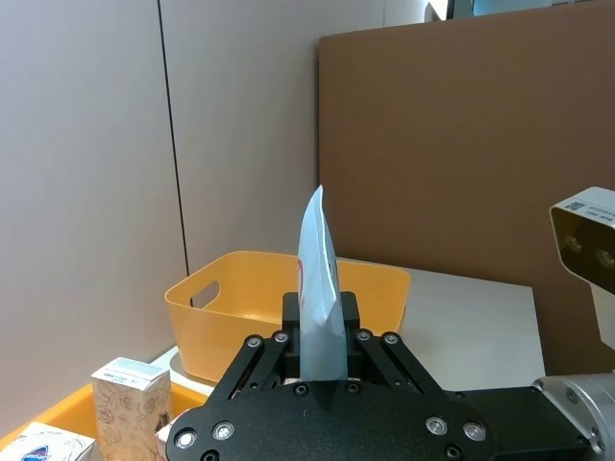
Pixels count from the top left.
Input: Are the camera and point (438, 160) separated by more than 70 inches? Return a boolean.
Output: False
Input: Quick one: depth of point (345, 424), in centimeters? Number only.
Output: 11.0
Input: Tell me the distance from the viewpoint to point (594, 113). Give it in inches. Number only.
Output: 24.9
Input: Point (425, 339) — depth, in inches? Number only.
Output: 23.9
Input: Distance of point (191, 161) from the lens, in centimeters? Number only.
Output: 56.6
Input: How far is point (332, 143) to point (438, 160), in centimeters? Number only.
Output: 24.6
